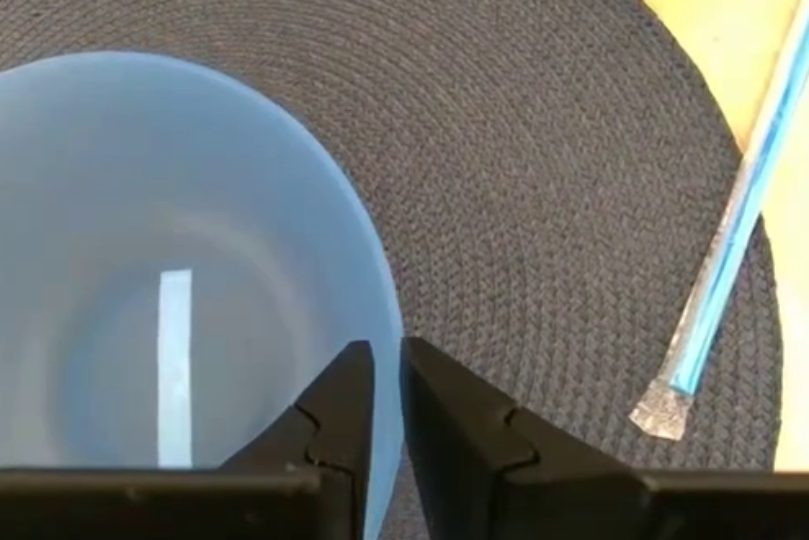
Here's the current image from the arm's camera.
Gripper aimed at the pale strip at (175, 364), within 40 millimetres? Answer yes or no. no
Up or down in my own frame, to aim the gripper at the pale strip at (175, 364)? down
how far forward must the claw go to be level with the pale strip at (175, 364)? about 62 millimetres
